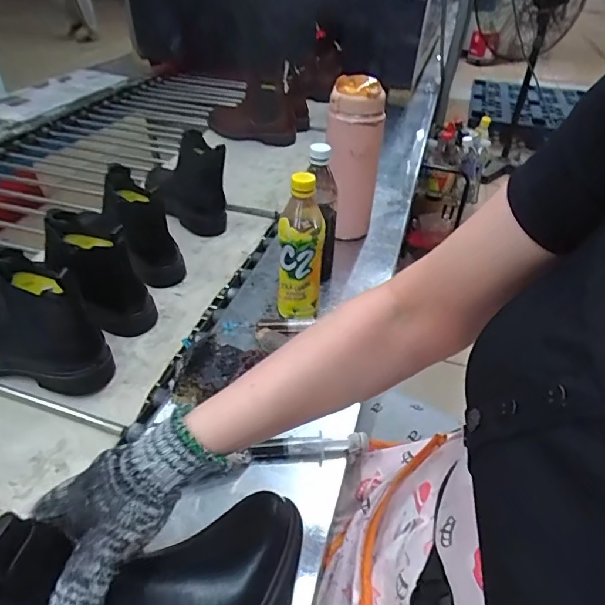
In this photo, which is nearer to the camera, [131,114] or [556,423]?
[556,423]

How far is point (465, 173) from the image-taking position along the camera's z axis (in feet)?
4.778

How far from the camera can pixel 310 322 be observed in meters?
0.655

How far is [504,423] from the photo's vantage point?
0.204 metres

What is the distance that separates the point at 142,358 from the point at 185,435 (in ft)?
1.142

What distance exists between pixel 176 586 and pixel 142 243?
51.0 centimetres

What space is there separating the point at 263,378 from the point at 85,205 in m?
0.864

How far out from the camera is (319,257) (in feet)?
2.000

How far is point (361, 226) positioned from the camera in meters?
0.846

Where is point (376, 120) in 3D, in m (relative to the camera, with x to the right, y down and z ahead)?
(0.118, -0.290, 0.727)

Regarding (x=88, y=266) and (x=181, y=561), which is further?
(x=88, y=266)

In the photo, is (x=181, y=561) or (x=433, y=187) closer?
(x=181, y=561)

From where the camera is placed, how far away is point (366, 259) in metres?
0.815

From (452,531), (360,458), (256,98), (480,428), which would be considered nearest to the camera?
(480,428)

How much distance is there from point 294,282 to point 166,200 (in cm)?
36.1

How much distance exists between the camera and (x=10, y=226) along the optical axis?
901mm

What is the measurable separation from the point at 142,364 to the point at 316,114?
1.048m

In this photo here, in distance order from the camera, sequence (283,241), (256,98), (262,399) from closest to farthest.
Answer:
(262,399)
(283,241)
(256,98)

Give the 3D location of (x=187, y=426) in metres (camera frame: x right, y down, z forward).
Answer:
(-0.081, 0.088, 0.325)

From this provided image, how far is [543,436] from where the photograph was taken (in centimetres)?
18.7

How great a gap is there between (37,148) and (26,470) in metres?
0.979

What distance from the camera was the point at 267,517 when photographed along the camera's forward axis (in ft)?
1.280

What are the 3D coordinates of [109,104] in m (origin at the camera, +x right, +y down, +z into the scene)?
(-0.608, -0.623, 1.459)
